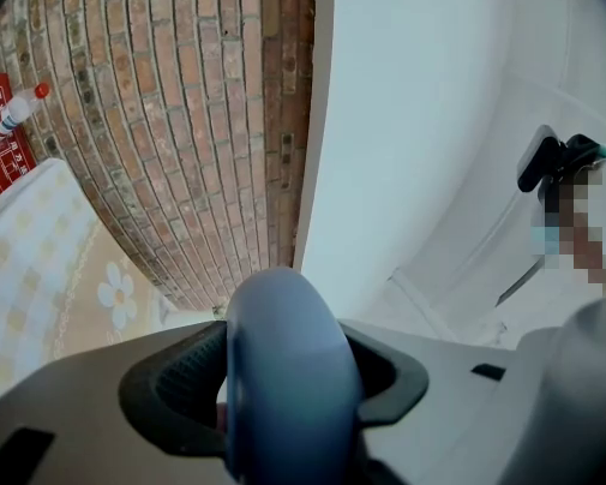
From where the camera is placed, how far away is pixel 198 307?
111.6 cm

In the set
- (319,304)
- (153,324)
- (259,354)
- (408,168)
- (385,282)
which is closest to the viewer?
(259,354)

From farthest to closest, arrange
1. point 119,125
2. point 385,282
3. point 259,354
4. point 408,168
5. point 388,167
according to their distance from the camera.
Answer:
point 385,282
point 408,168
point 388,167
point 119,125
point 259,354

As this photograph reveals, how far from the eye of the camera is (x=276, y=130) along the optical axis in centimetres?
57.6

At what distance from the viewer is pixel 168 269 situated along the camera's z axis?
0.751m

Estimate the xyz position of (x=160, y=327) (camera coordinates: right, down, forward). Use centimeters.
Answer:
(-52.9, 33.5, 53.1)

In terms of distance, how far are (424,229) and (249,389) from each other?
7.181 feet

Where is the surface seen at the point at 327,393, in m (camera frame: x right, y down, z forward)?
(0.012, 0.065, 0.067)

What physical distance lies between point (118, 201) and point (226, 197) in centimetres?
41.0

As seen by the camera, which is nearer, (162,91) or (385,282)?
(162,91)

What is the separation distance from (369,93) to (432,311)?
2.828 metres

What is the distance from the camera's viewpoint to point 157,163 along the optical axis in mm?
440

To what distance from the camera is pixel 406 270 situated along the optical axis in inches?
101.92

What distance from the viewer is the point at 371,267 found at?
1683mm

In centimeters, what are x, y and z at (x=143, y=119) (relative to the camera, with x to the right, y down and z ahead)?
(-44.7, -35.6, 33.4)

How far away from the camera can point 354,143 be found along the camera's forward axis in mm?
614

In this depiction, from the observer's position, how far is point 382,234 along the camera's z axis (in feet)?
4.253

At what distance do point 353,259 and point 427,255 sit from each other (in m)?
1.600

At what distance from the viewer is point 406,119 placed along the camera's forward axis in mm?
644

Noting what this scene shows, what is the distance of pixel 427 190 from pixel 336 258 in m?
0.855

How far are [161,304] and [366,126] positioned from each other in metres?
1.067

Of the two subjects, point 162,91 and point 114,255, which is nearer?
point 162,91

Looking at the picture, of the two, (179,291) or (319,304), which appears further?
(179,291)
